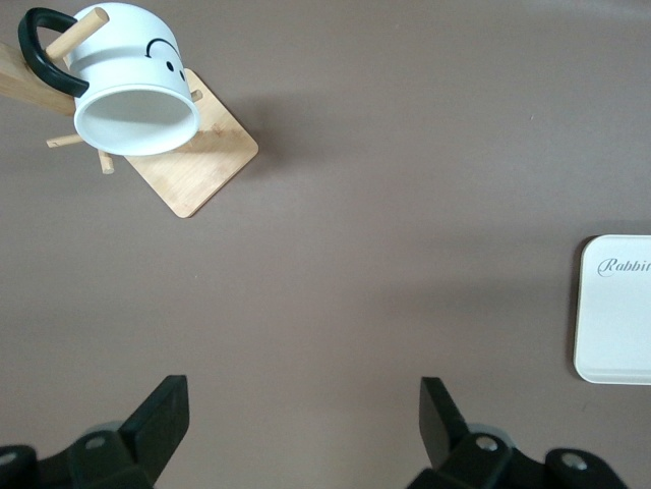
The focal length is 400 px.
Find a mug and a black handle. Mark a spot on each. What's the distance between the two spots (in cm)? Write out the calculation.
Mug: pixel (125, 80), depth ≈ 28.6 cm
Black handle: pixel (37, 17), depth ≈ 28.2 cm
Difference across the image ≈ 7.4 cm
Depth difference = 28.6 - 28.2 = 0.4 cm
Distance = √(difference across the image² + depth difference²) = √(7.4² + 0.4²) = 7.4 cm
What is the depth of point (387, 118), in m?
0.566
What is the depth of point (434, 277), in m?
0.586
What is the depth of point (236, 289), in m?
0.603
